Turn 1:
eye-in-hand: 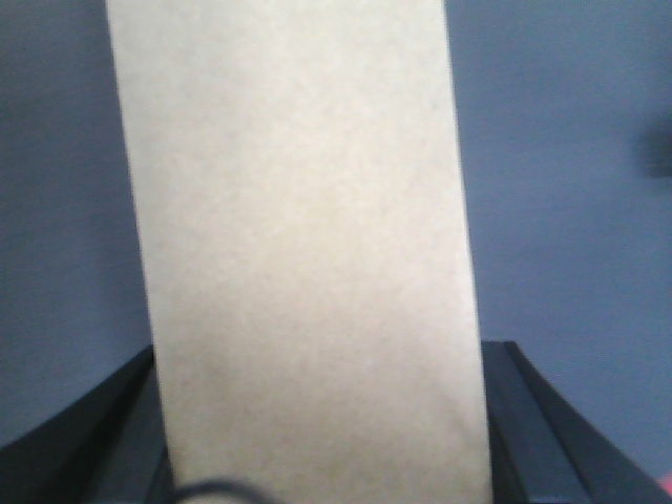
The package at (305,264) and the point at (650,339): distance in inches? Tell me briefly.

Estimated: 18.2 inches.

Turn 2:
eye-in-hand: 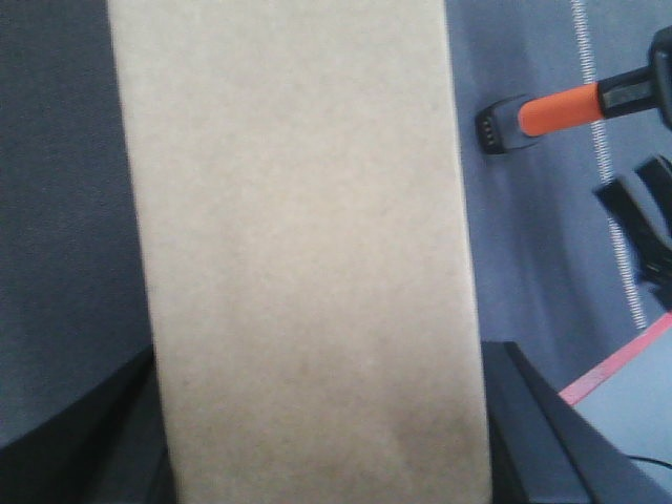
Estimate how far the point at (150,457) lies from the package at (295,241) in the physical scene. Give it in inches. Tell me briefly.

Estimated: 1.5 inches.

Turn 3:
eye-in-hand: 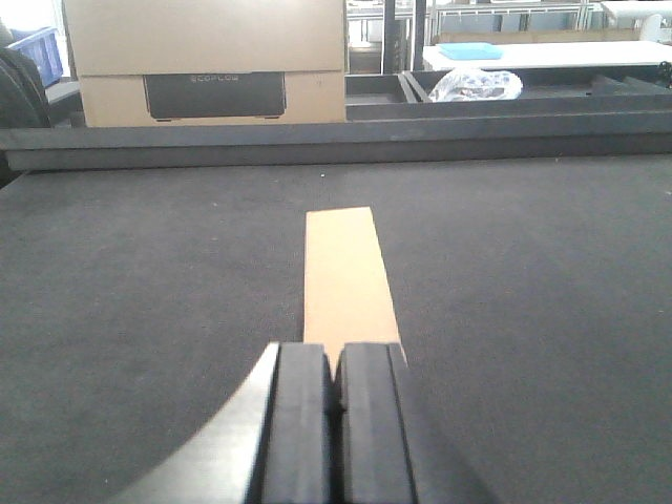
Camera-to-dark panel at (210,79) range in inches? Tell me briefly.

Roughly 35.6 inches.

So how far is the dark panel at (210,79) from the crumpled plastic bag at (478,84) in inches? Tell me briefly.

Around 38.6 inches, point to point.

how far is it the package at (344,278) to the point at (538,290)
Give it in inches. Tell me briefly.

About 13.0 inches apart.

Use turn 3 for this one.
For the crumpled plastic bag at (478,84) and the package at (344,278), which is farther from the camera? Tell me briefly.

Probably the crumpled plastic bag.

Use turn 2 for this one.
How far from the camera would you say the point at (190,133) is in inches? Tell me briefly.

3.1 inches, roughly.

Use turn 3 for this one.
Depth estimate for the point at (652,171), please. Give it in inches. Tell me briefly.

Roughly 34.4 inches.

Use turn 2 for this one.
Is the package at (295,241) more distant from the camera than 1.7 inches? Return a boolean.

True

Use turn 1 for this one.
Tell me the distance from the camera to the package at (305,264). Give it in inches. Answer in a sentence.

Its depth is about 3.3 inches.

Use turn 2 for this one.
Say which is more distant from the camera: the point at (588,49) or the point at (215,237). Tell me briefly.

Looks like the point at (588,49).

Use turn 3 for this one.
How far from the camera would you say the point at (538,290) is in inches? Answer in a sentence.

The depth is 22.8 inches.

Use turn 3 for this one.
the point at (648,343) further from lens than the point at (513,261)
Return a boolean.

False

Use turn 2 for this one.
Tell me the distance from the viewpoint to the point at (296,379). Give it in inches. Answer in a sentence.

I'd estimate 3.1 inches.

